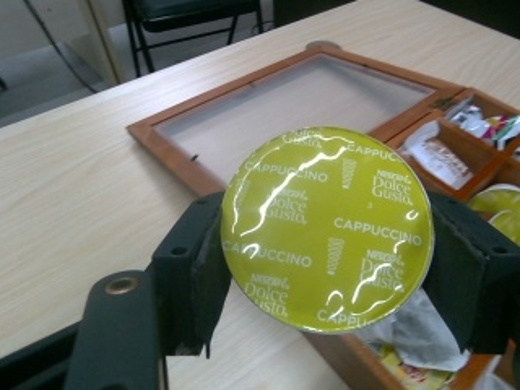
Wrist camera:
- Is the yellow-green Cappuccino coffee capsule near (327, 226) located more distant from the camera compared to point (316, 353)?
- no
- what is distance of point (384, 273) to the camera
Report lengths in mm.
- about 80 mm
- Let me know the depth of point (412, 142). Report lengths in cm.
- about 26.2 cm
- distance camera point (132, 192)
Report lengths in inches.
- about 12.1 in
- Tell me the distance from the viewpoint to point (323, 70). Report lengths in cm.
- about 41.7 cm
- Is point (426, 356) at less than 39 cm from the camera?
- yes
